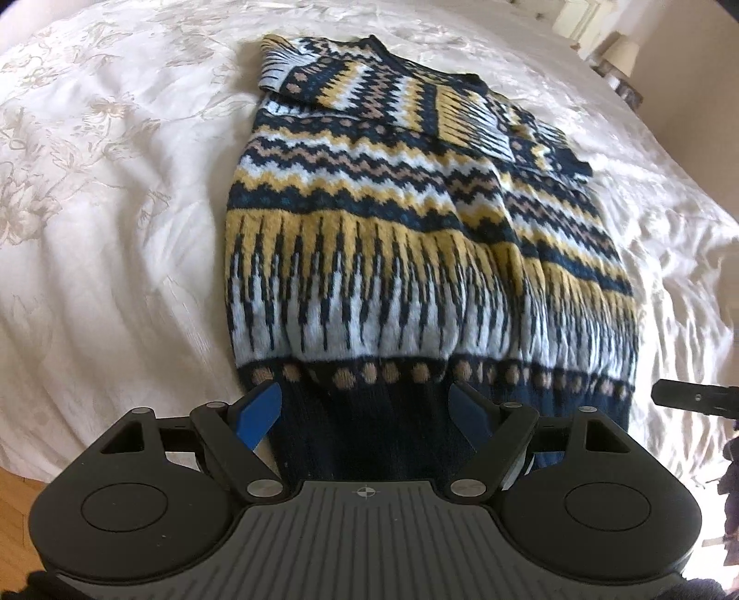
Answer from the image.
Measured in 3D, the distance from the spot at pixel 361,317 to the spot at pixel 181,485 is 0.130 m.
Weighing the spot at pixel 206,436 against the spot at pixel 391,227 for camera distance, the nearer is the spot at pixel 206,436.
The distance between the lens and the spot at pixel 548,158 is 0.336 m.
